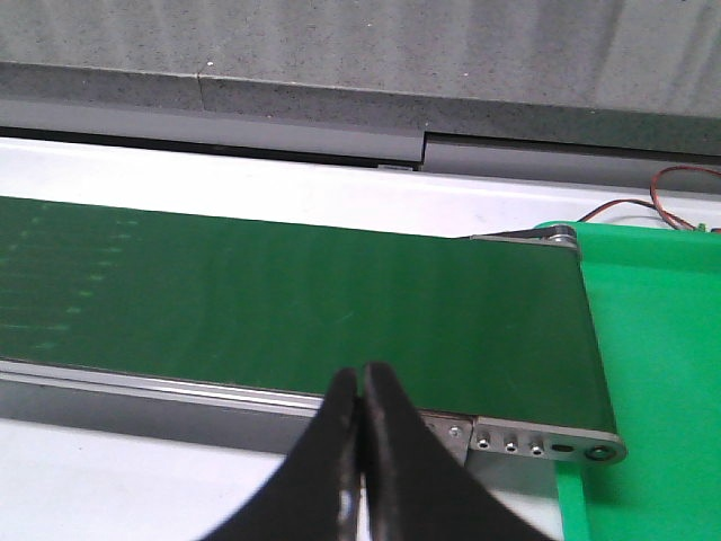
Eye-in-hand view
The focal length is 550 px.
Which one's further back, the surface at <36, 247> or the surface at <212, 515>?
The surface at <36, 247>

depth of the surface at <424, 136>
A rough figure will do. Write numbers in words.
Five hundred eighty-two millimetres

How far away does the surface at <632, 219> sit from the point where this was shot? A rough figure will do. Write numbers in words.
Five hundred thirty-nine millimetres

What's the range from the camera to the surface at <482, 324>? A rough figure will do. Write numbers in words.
Three hundred fifty-six millimetres

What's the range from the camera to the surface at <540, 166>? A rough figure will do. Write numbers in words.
Five hundred seventy-eight millimetres

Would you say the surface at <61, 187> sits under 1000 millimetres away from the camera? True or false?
True

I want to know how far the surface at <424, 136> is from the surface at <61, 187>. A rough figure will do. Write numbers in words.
Three hundred seventy-five millimetres

